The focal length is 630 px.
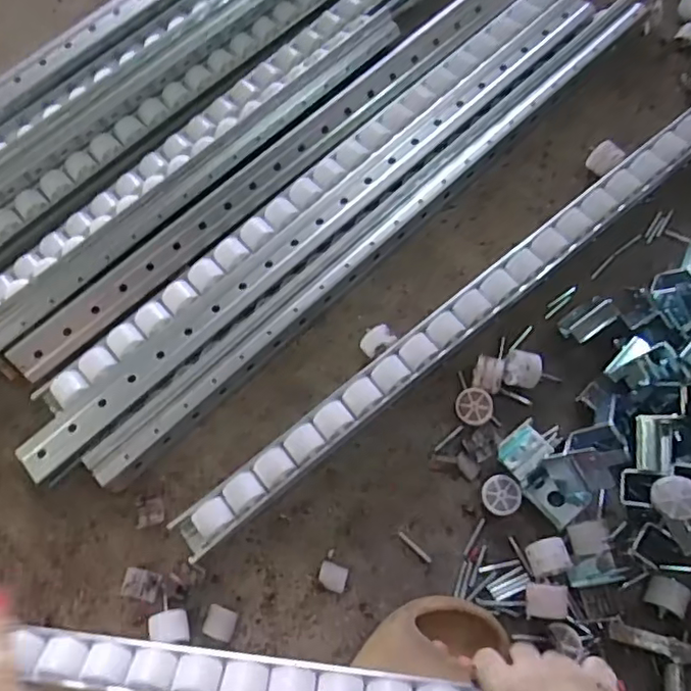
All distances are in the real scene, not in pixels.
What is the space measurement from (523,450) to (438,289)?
198 millimetres

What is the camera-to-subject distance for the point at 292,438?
1.957 feet

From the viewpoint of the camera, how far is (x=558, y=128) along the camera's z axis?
29.30 inches

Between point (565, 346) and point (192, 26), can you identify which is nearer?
point (565, 346)

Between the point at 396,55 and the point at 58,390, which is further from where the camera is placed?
the point at 396,55

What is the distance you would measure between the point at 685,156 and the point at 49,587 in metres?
0.797

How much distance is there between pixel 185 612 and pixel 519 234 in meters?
0.519

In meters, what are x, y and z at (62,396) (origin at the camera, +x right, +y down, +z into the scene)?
(-0.284, 0.051, 0.628)

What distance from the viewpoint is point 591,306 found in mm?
620

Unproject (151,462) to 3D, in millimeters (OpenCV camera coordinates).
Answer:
(-194, 118, 628)

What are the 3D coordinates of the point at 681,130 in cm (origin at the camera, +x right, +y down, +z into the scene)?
(36.9, -23.7, 68.7)

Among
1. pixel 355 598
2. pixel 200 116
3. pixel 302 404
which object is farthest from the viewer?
pixel 200 116

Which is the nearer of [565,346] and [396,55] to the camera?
[565,346]

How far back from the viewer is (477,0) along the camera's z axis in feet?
2.539

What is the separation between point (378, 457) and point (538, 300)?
23.8 centimetres

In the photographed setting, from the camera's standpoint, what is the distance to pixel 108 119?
0.735m

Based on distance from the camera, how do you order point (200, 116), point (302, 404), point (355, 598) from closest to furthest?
point (355, 598)
point (302, 404)
point (200, 116)

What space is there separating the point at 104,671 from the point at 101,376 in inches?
10.85

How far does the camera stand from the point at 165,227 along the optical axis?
68.2 centimetres

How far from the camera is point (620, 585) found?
561 millimetres

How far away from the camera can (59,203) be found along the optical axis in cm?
72.0

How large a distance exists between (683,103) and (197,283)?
610 millimetres

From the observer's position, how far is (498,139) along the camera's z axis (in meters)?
0.697
